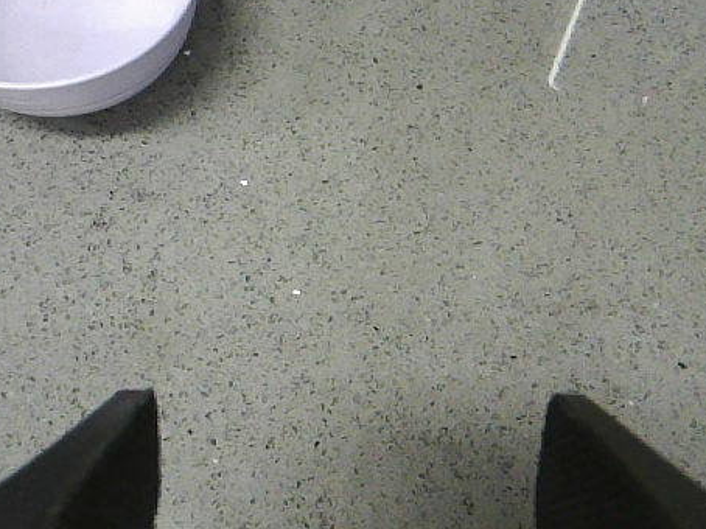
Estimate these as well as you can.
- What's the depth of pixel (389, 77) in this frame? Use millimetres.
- ~390 millimetres
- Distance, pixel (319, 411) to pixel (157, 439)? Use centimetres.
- ~20.8 centimetres
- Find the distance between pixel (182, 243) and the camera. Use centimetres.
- ~34.7 centimetres
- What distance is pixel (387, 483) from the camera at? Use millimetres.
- ~311 millimetres
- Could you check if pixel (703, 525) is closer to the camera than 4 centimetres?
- no
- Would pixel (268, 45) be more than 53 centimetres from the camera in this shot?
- no
